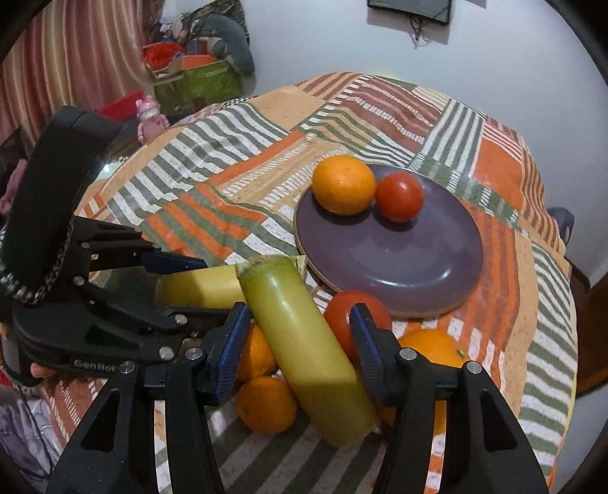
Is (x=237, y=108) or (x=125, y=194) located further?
(x=237, y=108)

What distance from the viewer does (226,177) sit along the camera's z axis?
0.278 metres

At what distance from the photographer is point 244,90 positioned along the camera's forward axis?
1.354 meters

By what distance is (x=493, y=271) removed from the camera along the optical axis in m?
0.177

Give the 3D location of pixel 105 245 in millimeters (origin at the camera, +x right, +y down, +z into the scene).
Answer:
(-128, -5, 119)

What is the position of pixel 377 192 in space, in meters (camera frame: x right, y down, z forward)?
(0.077, -0.057, 0.213)

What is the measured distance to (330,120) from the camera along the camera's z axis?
35.4cm

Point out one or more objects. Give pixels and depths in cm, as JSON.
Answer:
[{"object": "tomato", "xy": [399, 197], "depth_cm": 19.7}, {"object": "purple plate", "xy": [399, 262], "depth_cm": 19.6}]

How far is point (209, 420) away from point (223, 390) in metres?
0.067

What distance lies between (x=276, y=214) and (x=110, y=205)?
24.8 centimetres

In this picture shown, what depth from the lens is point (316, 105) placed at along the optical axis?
386 mm

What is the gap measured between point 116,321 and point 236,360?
0.218 feet

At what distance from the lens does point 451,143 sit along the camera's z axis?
0.335 metres

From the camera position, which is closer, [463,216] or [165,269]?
[165,269]

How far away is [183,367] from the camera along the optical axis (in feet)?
0.218

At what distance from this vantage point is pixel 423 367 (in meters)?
0.065

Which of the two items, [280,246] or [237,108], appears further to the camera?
[237,108]

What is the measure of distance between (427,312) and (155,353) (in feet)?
0.561
